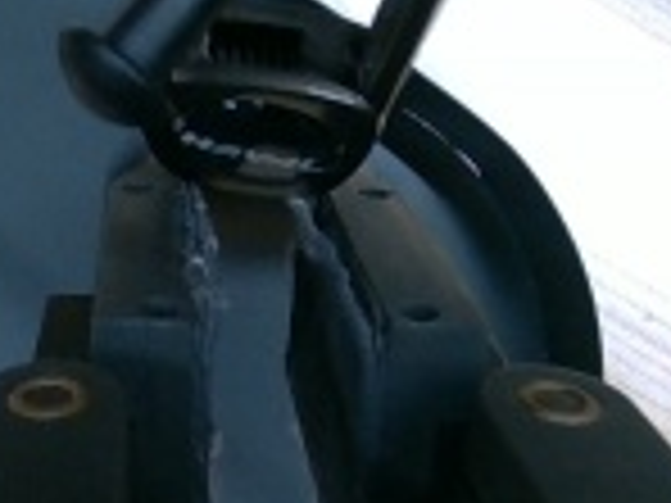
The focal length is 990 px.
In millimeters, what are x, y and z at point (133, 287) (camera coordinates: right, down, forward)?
(-17, 3, 83)

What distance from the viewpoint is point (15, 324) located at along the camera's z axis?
0.778ft

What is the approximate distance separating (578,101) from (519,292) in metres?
0.052

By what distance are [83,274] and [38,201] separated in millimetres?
21

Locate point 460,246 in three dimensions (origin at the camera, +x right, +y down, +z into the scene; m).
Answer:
(0.030, -0.001, 0.258)

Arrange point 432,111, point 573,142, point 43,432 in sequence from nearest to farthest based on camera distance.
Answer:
point 43,432
point 432,111
point 573,142

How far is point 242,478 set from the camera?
0.248 metres

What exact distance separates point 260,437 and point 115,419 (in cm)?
18.2

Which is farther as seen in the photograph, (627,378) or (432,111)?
(627,378)

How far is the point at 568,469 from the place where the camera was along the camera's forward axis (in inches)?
2.72

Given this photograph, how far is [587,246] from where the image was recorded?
0.882ft

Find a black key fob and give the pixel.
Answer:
(251,133)

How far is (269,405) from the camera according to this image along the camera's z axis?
249 millimetres

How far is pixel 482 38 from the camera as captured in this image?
0.263 metres

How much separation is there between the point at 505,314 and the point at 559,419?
187mm

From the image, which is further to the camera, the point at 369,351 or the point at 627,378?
the point at 627,378

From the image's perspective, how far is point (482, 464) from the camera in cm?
7.5

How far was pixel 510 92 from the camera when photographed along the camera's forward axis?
0.264 m
